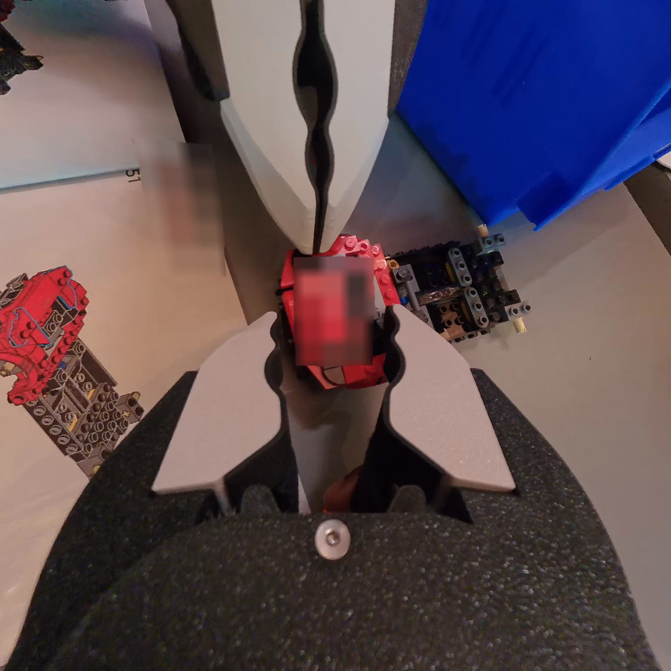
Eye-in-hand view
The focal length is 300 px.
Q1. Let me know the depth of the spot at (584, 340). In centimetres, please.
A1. Around 17.9 centimetres.

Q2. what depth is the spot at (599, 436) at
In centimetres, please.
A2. I'd say 16.5 centimetres.

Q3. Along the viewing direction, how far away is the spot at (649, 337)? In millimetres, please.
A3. 188 millimetres, roughly.

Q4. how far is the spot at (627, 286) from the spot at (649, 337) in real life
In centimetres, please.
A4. ~3.5 centimetres

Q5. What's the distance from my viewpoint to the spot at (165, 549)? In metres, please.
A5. Roughly 0.049 metres.

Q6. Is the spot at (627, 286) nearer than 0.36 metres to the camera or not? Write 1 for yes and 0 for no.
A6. 1

